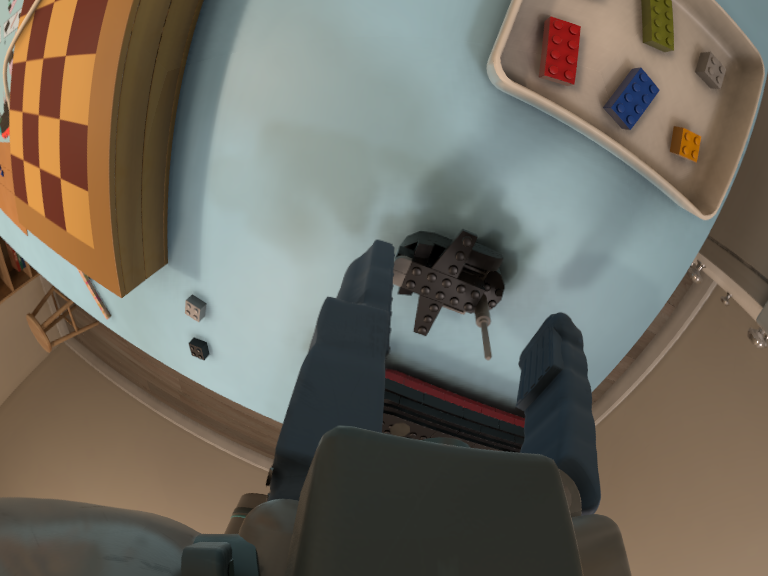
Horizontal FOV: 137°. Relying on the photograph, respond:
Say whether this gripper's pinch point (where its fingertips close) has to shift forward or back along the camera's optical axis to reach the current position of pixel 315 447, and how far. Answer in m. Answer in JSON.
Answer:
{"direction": "back", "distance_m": 0.097}

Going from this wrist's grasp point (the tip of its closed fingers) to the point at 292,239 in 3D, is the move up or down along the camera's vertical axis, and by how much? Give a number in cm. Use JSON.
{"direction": "up", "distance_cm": 2.4}

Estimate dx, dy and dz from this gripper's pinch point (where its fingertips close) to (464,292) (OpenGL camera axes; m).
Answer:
(0.040, -0.009, -0.007)

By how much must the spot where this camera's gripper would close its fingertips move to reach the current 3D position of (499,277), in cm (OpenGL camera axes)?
(6.1, -0.1, -1.3)

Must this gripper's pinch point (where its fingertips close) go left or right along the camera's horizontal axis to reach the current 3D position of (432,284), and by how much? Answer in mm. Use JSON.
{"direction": "right", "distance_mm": 23}

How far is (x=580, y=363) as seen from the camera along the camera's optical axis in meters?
0.112

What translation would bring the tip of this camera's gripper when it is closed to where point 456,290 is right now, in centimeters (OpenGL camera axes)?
(3.6, -0.8, -0.7)

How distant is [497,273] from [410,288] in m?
0.048

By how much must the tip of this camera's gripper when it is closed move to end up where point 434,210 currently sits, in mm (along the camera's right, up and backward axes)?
(26, 35, -17)

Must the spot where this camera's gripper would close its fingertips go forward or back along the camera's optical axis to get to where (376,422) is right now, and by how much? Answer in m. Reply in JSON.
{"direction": "back", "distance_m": 0.088}

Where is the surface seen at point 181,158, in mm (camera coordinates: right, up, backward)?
(-136, 87, -174)

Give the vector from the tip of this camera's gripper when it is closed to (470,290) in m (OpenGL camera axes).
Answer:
(0.042, -0.008, -0.006)

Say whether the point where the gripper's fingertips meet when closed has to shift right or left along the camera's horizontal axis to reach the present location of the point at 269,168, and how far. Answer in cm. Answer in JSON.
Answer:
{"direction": "left", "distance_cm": 6.8}

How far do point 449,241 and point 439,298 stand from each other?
0.109 ft

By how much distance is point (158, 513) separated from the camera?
128.0cm

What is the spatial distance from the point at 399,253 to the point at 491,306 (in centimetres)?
6.1

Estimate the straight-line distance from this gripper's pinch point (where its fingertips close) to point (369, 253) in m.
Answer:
0.021

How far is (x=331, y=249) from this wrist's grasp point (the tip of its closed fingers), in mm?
54

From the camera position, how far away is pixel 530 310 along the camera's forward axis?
0.188m

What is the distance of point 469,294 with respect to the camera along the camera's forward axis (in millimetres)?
158
